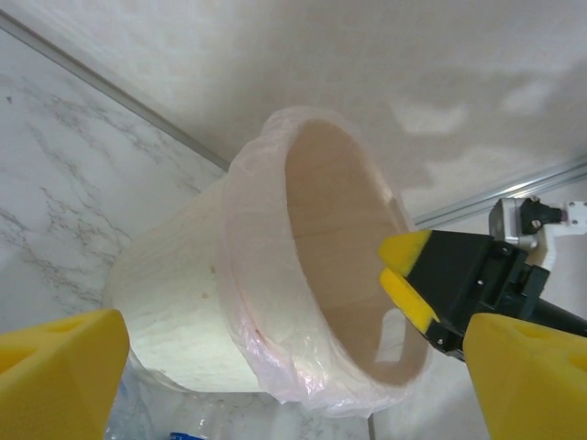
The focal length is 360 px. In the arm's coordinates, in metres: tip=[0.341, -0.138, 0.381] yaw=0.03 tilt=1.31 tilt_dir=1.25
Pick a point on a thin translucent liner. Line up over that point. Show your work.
Thin translucent liner: pixel (275, 357)
Spot straight below the gripper: left of the picture
Gap right in the picture ≈ 0.126 m
Gap up in the picture ≈ 0.037 m
Picture right, in the arm's axes = (cos(yaw), sin(yaw)) = (cos(0.03), sin(0.03)) = (1.000, 0.030)
Picture up, in the arm's axes = (-sin(yaw), cos(yaw)) = (-0.030, 1.000)
Move = gap right * picture right + gap up * picture up = 0.126 * (1.000, 0.030) + 0.037 * (-0.030, 1.000) = (0.125, 0.041) m
New position = tip + move = (0.341, -0.138) + (0.125, 0.041) = (0.466, -0.097) m
Distance to move = sqrt(0.125^2 + 0.041^2) = 0.132 m
Lined up before the move (within 0.02 m)? 0.132 >= 0.02, so no
